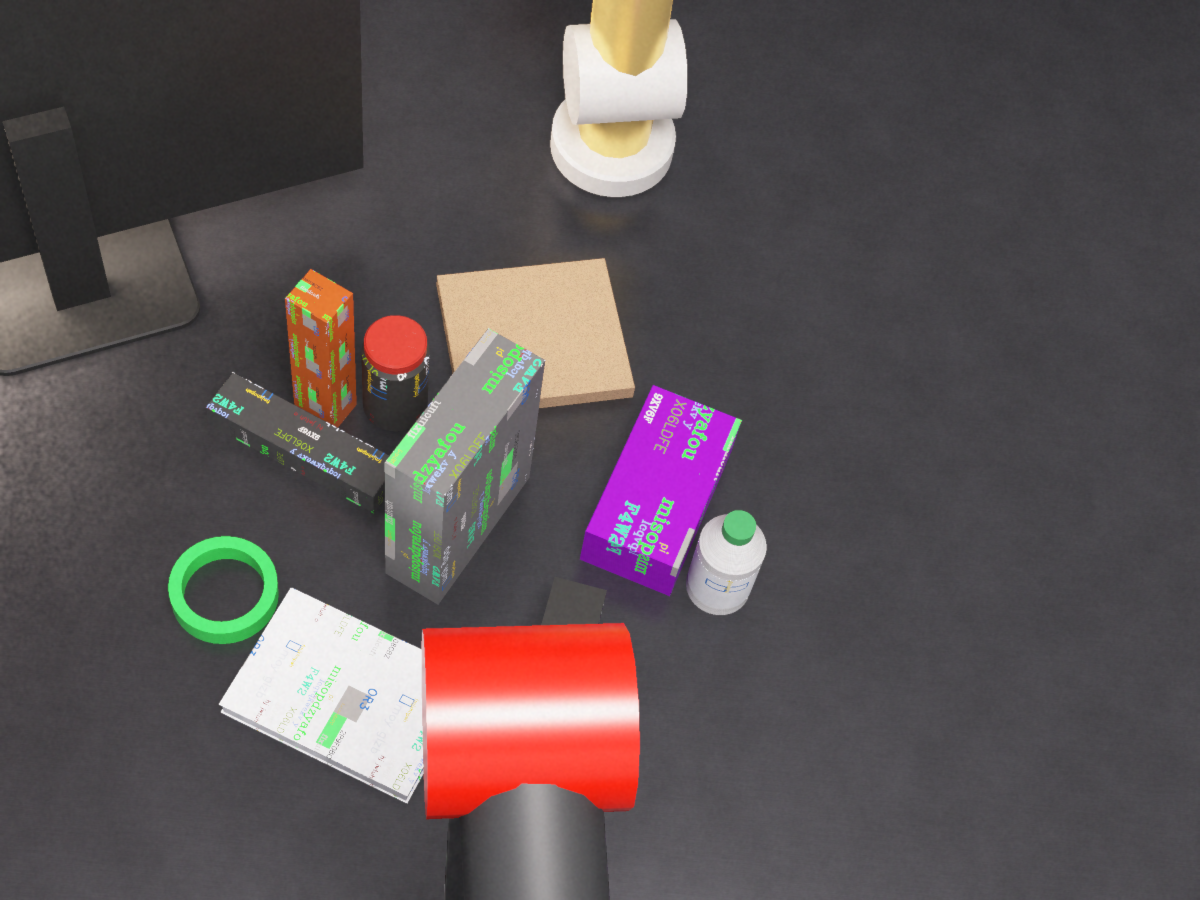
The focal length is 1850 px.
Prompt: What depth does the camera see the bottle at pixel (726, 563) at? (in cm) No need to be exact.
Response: 170 cm.

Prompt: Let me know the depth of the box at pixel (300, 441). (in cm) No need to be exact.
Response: 179 cm.

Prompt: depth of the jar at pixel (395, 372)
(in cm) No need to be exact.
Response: 175 cm.

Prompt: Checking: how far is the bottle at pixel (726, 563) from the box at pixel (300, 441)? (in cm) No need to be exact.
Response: 43 cm.

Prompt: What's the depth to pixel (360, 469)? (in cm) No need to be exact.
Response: 178 cm.

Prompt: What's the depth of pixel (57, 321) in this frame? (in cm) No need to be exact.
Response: 186 cm.

